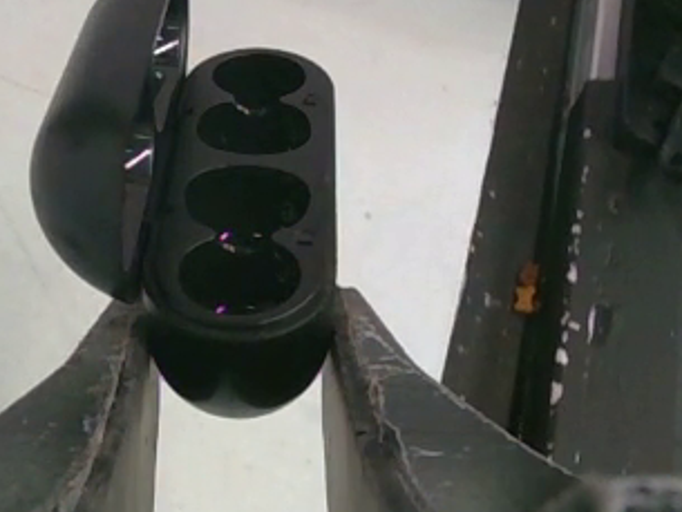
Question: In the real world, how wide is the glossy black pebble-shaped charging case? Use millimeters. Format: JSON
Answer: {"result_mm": 50}

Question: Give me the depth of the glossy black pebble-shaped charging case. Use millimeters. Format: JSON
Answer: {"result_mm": 126}

